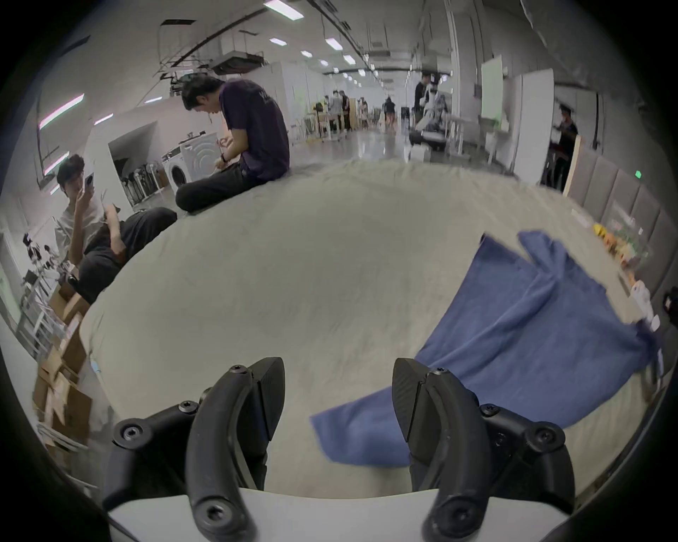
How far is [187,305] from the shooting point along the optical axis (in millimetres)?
301

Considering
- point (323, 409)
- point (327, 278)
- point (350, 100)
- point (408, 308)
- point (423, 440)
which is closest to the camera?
point (423, 440)

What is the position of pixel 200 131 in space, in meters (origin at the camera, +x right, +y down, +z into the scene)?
(-1.683, -1.701, 1.650)

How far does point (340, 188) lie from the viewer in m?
0.603

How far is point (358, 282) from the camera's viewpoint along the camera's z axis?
0.309 meters

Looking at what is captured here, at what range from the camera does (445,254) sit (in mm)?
337

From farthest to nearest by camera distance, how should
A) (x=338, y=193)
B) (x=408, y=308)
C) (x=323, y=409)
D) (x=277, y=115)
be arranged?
(x=277, y=115), (x=338, y=193), (x=408, y=308), (x=323, y=409)

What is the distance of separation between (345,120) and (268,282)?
21.773 ft

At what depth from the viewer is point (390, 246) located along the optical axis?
1.200 ft

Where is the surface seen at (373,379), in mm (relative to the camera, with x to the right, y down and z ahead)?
(38, 120, 203)

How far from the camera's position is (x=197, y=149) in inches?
62.88

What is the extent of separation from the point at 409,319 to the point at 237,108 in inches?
35.81

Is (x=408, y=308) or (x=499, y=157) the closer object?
(x=408, y=308)

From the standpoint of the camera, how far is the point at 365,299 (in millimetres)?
286

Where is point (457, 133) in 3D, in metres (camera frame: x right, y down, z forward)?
(2.252, -2.641, 2.808)

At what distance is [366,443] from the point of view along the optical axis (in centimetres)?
15.2

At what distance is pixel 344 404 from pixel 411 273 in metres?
0.220

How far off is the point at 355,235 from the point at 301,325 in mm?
220

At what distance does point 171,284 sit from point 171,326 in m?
0.134

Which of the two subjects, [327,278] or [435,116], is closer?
[327,278]

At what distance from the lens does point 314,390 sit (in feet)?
0.649

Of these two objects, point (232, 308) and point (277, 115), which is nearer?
point (232, 308)

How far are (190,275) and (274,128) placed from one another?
2.277 feet
